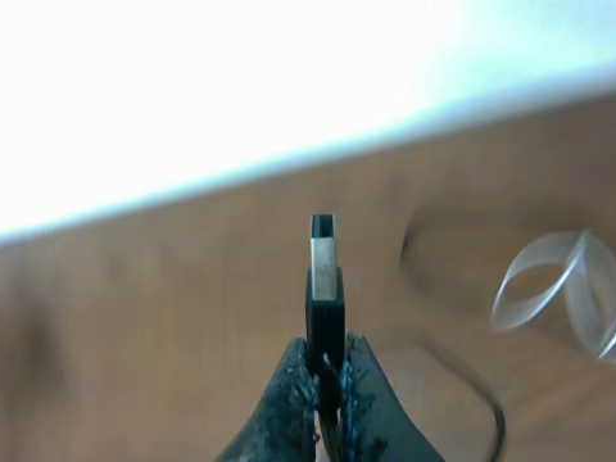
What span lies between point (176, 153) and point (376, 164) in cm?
26.2

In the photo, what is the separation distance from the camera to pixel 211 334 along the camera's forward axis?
0.552m

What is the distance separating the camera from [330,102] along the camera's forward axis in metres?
0.462

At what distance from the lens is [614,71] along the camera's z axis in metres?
0.442

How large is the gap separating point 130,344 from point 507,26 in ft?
1.961

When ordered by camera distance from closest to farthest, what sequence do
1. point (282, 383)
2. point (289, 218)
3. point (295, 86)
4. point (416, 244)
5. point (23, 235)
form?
point (282, 383), point (295, 86), point (416, 244), point (289, 218), point (23, 235)

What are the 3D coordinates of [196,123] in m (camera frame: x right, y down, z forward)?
(-0.128, -0.124, 0.483)

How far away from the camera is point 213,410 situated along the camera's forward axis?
0.510 m

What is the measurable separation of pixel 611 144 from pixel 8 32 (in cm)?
62.8

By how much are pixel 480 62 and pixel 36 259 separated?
2.443ft

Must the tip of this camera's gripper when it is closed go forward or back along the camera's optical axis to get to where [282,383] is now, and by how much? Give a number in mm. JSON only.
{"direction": "back", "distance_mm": 20}

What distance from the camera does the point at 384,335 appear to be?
0.475 metres

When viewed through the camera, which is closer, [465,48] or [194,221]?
[465,48]

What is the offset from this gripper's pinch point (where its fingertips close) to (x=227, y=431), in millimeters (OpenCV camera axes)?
(-97, 203, 399)

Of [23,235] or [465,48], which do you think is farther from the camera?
[23,235]

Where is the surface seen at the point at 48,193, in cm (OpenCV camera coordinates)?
(-36.6, -5.3, 59.2)

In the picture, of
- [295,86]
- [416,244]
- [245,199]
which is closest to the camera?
[295,86]

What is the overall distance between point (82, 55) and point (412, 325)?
0.434 metres

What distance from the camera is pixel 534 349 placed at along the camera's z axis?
418 millimetres

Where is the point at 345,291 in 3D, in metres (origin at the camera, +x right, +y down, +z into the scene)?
(0.047, 0.075, 0.511)

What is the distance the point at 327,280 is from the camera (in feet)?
0.280

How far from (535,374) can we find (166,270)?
49.1 centimetres

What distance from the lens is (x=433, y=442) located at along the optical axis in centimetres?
41.7

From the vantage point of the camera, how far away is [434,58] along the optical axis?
1.360ft

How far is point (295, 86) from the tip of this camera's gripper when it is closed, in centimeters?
39.2

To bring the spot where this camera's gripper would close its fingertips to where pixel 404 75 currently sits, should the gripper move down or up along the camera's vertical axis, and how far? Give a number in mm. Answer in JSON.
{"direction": "up", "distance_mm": 198}

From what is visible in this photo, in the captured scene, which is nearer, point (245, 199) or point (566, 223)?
point (566, 223)
